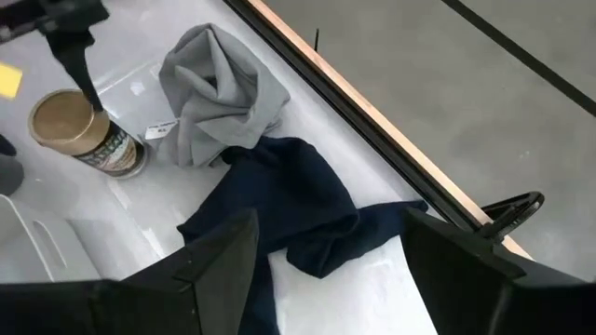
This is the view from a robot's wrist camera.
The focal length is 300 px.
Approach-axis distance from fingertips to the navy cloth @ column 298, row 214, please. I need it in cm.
17.0 centimetres
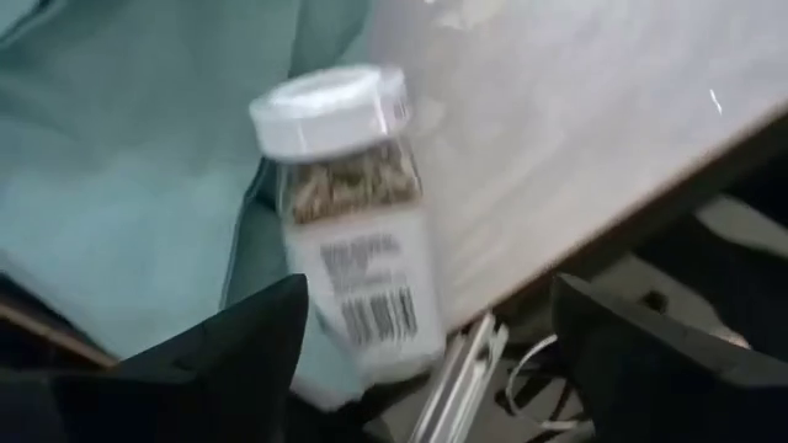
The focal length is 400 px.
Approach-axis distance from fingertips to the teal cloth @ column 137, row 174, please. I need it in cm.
5.6 centimetres
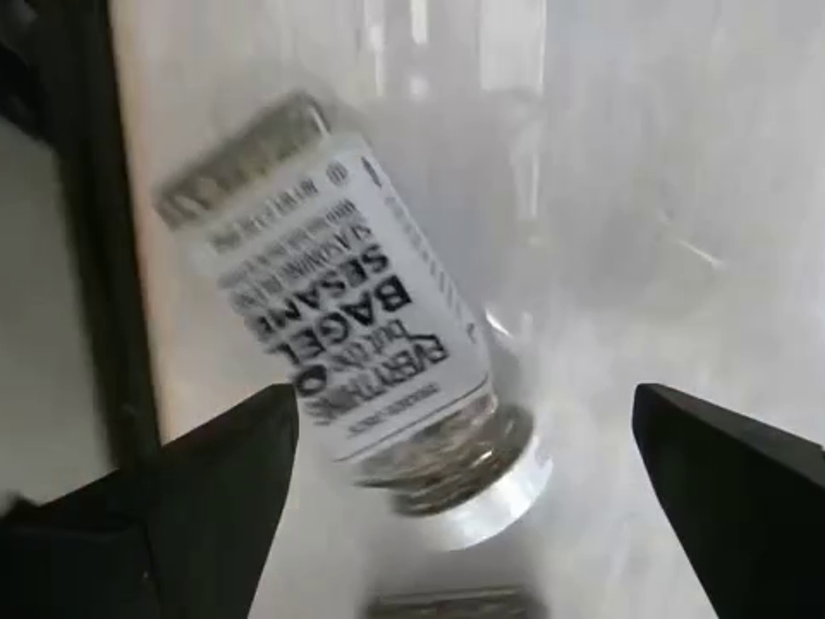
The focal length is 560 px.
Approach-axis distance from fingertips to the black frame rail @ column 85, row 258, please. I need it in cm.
6.8 centimetres
